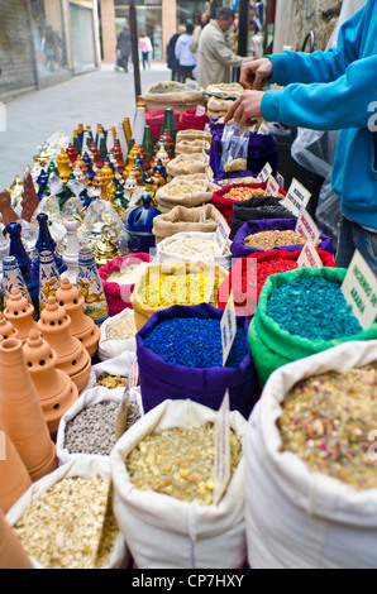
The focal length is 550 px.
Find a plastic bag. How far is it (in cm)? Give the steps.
Position in the image: (234, 148)
Edge pixels: (233, 169), (237, 124)
Size in the image = √((237 - 233)² + (169 - 124)²) = 45 px
Real size ≈ 20.9 cm
Depth = focal length · real size / size in the image = 550 · 20.9 / 45 = 255.4 cm
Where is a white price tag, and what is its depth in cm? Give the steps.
Position in the image: (222, 450)
Edge pixels: (216, 504), (227, 391)
Size in the image = √((227 - 216)² + (504 - 391)²) = 114 px
Real size ≈ 19.3 cm
Depth = focal length · real size / size in the image = 550 · 19.3 / 114 = 93.1 cm
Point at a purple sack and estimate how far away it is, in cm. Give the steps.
Position in the image: (195, 378)
Edge pixels: (137, 350), (259, 392)
Size in the image = √((259 - 137)² + (392 - 350)²) = 129 px
Real size ≈ 25.5 cm
Depth = focal length · real size / size in the image = 550 · 25.5 / 129 = 108.7 cm
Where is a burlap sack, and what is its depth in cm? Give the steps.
Position in the image: (185, 221)
Edge pixels: (153, 228), (220, 215)
Size in the image = √((220 - 153)² + (228 - 215)²) = 68 px
Real size ≈ 23.7 cm
Depth = focal length · real size / size in the image = 550 · 23.7 / 68 = 191.7 cm
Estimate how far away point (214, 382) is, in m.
1.051
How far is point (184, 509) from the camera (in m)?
0.895
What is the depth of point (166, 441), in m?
1.061
